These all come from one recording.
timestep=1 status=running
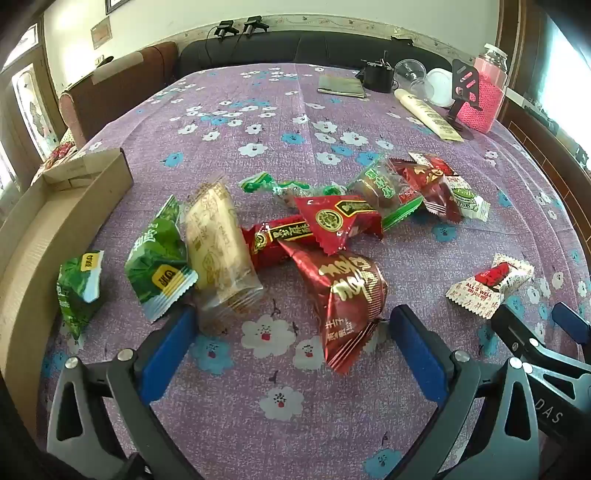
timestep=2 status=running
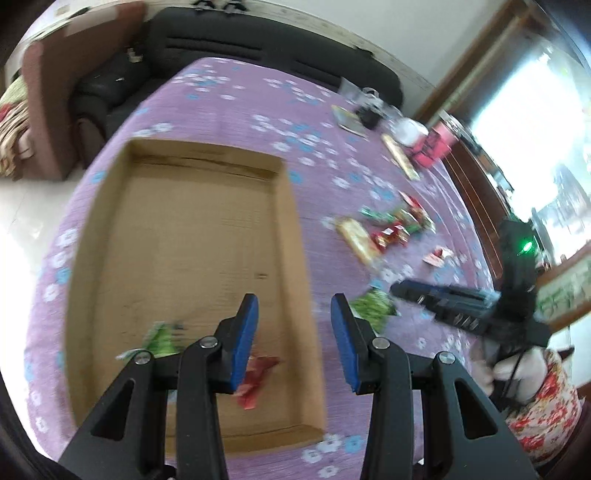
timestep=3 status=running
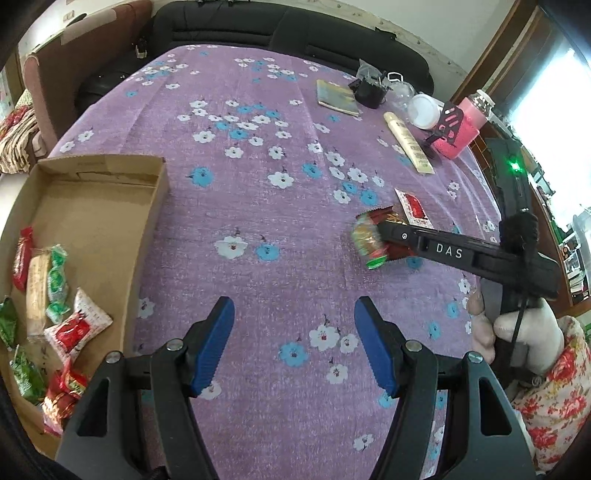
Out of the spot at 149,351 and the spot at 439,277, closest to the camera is the spot at 149,351.
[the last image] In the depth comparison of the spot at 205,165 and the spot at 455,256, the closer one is the spot at 455,256.
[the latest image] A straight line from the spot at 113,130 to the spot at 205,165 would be 164 millimetres long.
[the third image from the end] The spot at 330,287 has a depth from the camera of 84 millimetres.
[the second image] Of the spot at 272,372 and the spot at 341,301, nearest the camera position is the spot at 341,301.
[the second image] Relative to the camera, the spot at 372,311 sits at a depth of 246 millimetres.
